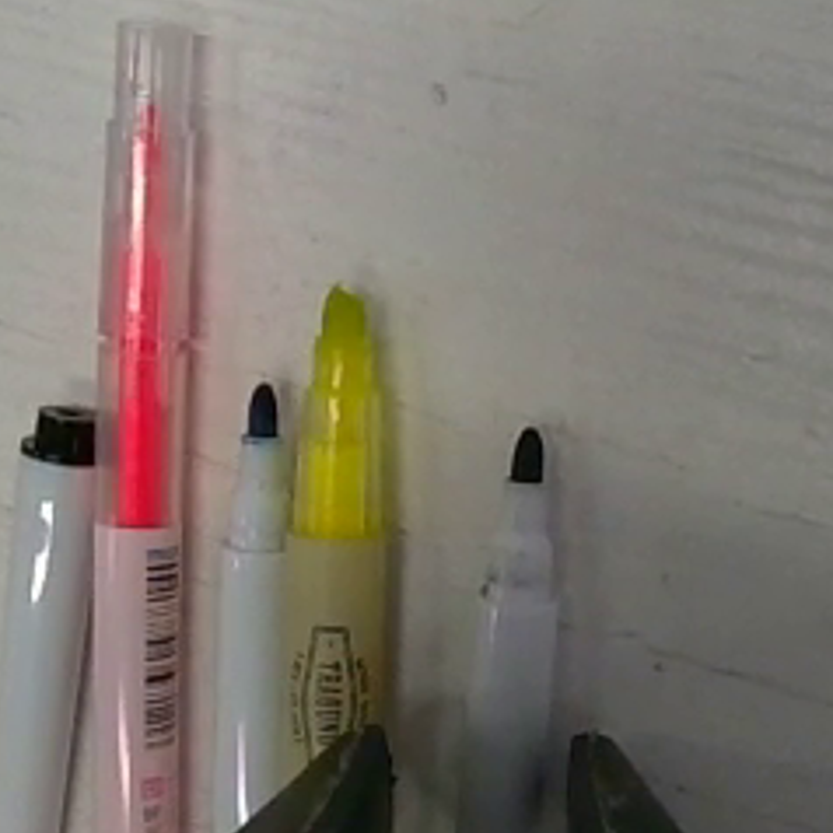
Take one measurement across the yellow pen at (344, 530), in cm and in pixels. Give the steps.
Actual size ≈ 1.0 cm
Edges: (292, 530), (386, 530)
Size in pixels = 386 − 292 = 94 px
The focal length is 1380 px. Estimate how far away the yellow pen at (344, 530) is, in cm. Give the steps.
Distance from the camera = focal length × actual size ÷ size in pixels = 1380 × 1.0 ÷ 94 = 14.7 cm
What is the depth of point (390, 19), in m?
0.14
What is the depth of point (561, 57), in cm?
13.5
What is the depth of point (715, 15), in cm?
12.9
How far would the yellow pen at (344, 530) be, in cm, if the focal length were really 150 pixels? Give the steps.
Distance from the camera = focal length × actual size ÷ size in pixels = 150 × 1.0 ÷ 94 = 1.6 cm
